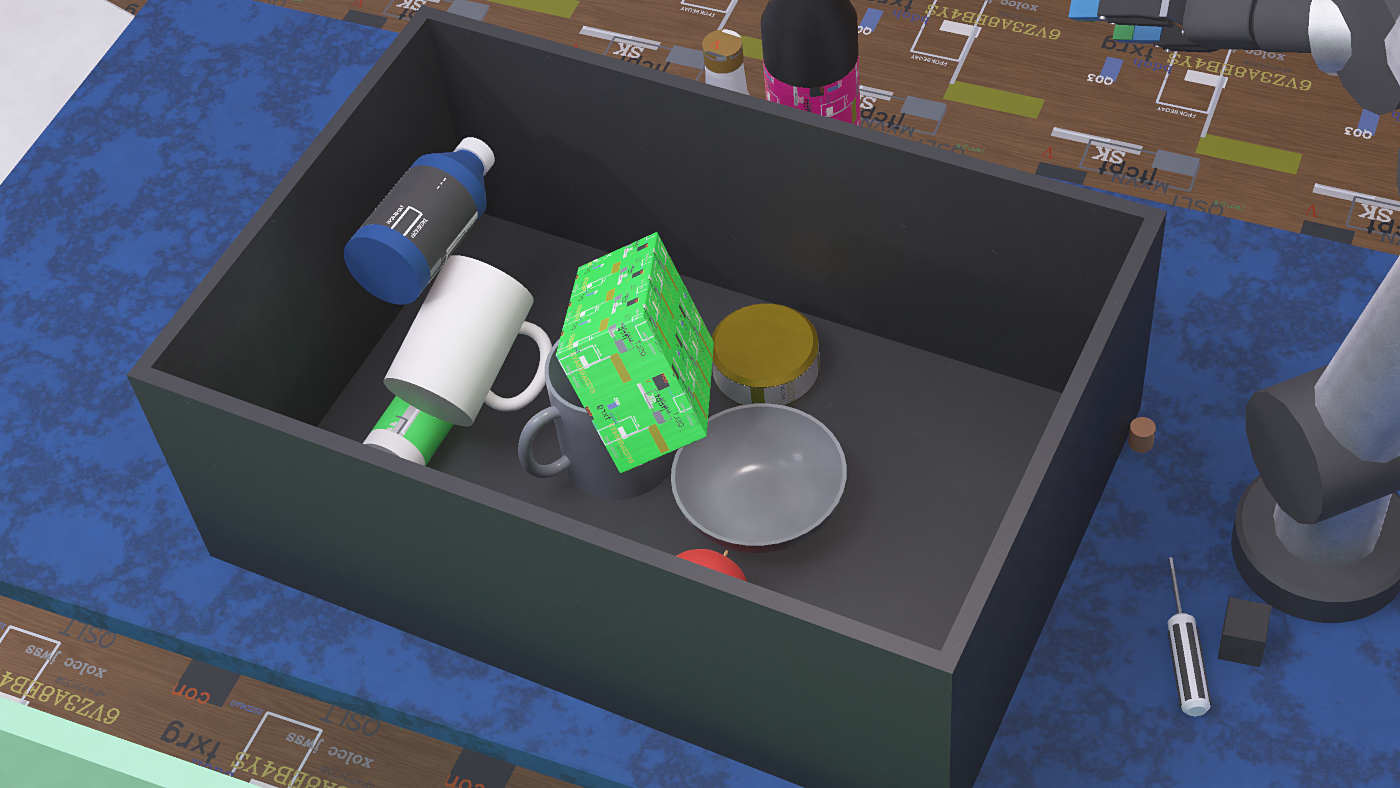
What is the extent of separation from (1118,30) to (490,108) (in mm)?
495

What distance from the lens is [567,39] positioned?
10.345ft

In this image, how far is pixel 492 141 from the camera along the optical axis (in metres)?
1.731

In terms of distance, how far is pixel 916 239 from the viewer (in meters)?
1.586

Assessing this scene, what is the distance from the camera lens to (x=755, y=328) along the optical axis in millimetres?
1665

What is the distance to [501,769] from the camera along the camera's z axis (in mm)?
2402

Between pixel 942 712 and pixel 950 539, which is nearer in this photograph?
pixel 942 712

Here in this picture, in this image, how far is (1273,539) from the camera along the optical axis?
150.9 cm

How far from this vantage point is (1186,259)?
172.4 centimetres

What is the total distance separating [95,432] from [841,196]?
0.627 m

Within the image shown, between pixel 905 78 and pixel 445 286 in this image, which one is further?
pixel 905 78

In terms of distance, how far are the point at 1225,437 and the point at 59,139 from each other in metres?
1.057

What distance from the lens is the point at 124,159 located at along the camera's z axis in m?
1.895

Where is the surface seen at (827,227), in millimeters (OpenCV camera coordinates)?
(97, -127, 1622)

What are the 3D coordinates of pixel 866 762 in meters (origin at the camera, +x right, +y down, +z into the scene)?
(0.109, 0.240, 1.386)

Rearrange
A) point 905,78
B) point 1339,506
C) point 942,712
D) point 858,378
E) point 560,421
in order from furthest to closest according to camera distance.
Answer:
point 905,78, point 858,378, point 560,421, point 1339,506, point 942,712

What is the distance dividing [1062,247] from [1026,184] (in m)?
0.061
